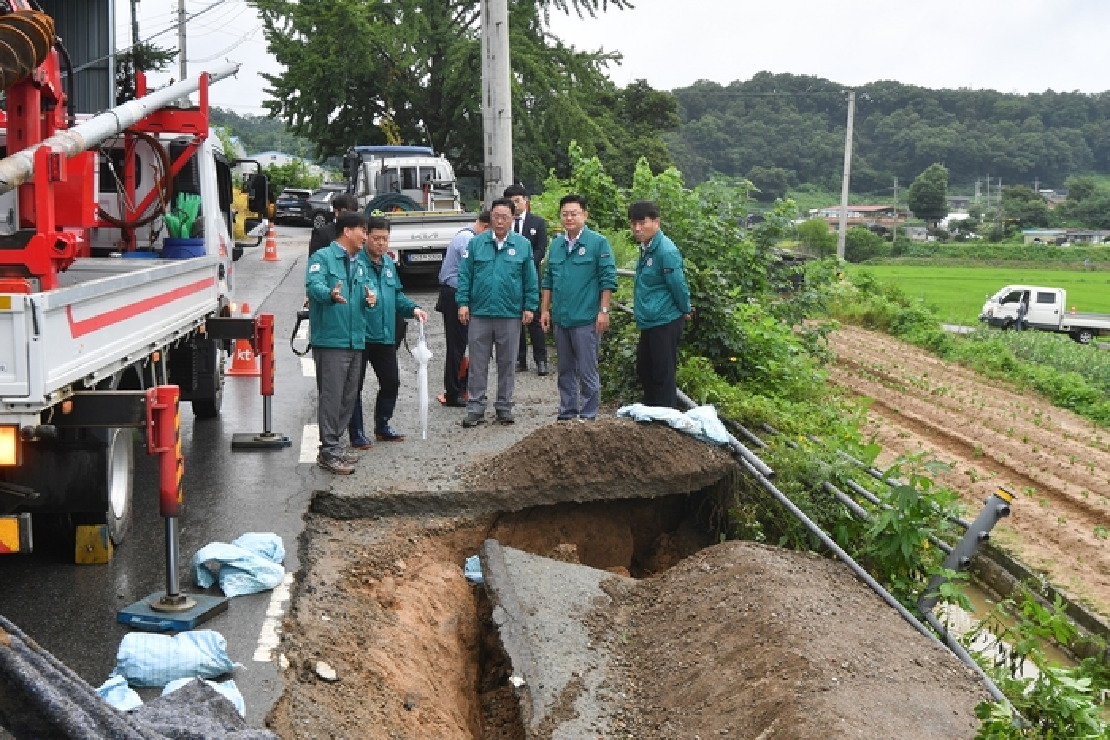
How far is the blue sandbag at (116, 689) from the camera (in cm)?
467.6
